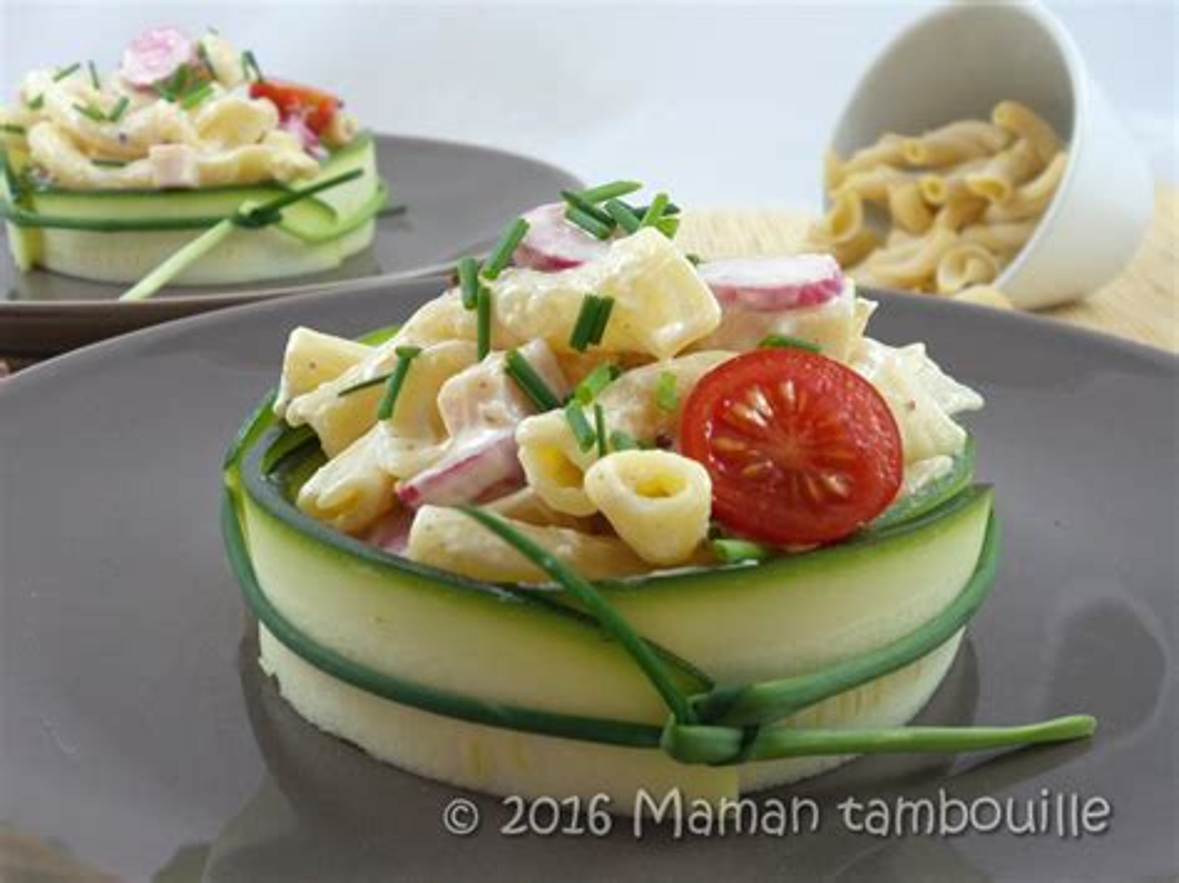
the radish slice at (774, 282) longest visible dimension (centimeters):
1.8
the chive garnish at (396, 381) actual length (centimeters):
1.1
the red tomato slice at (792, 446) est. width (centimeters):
2.9
